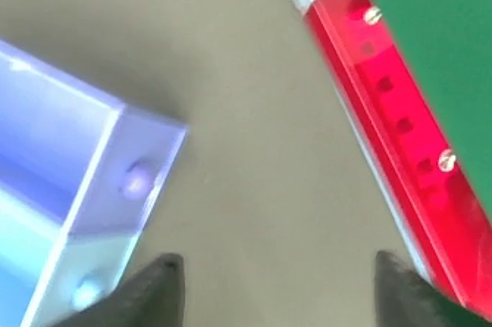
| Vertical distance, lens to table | 32.3 cm |
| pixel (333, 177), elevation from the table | 0.0 cm |
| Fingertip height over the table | 18.2 cm |
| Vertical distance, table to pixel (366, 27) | 1.8 cm |
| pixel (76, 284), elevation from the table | 4.8 cm |
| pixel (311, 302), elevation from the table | 0.0 cm |
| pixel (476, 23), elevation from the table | 2.5 cm |
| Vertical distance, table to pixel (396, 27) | 1.9 cm |
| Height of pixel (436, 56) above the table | 2.0 cm |
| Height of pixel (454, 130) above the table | 1.6 cm |
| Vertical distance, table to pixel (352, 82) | 1.6 cm |
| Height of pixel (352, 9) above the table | 1.9 cm |
